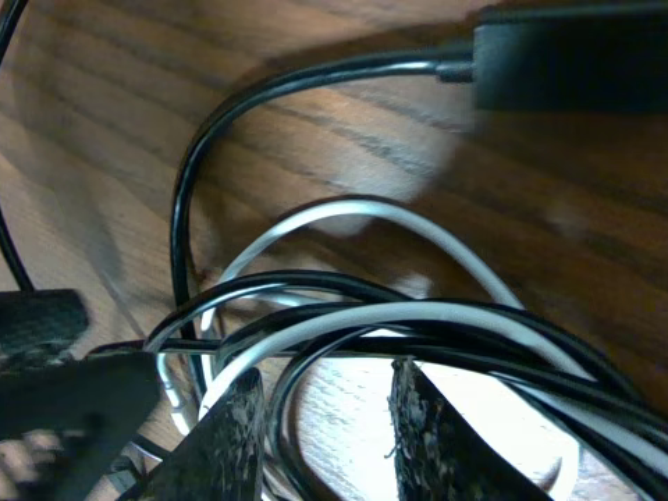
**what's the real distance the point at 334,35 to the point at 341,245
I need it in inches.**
2

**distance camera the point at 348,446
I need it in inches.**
5

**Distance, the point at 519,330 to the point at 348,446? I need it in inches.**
3

